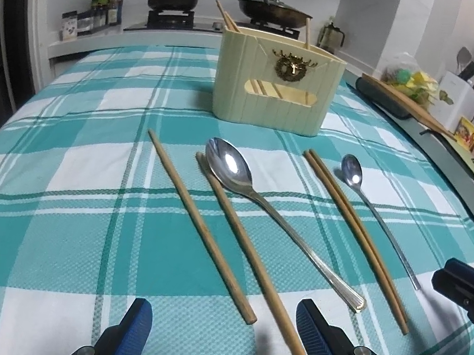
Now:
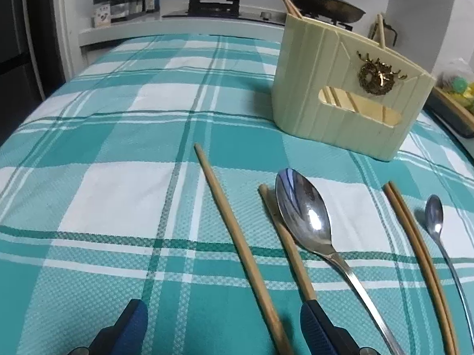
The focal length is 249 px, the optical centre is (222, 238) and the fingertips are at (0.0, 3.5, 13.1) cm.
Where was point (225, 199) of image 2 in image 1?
[170, 163]
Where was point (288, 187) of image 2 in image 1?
[214, 149]
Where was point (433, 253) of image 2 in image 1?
[351, 198]
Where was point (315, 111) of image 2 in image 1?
[243, 99]
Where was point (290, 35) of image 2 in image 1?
[223, 42]
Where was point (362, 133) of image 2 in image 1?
[284, 114]
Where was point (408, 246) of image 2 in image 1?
[325, 191]
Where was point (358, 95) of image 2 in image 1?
[278, 84]
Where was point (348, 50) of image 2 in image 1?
[265, 49]
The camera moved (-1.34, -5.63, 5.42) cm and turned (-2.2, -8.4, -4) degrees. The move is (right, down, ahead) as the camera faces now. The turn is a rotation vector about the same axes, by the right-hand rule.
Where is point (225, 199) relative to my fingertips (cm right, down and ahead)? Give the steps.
Same point in image 1: (170, 163)
Lens distortion: too large to triangulate
Estimated depth ≈ 17.5 cm
Right of the camera = (x − centre x) × depth ÷ focal length = (225 − 222) × 17.5 ÷ 249 = 0.2 cm
Down from the camera = (y − centre y) × depth ÷ focal length = (199 − 238) × 17.5 ÷ 249 = -2.7 cm
From the fingertips = (right, down, depth) − fingertips = (0.2, -2.7, 17.5) − (0.0, 3.5, 13.1) = (0.2, -6.2, 4.4) cm
Is that point where the fingertips would close? no
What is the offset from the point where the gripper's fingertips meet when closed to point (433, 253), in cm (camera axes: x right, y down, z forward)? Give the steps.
Same point in image 1: (351, 198)
Lens distortion: too large to triangulate
Estimated depth ≈ 16.9 cm
Right of the camera ≈ 19.6 cm
Down from the camera ≈ 1.4 cm
From the fingertips = (right, down, depth) − fingertips = (19.6, 1.4, 16.9) − (0.0, 3.5, 13.1) = (19.6, -2.1, 3.8) cm
Is that point where the fingertips would close? no
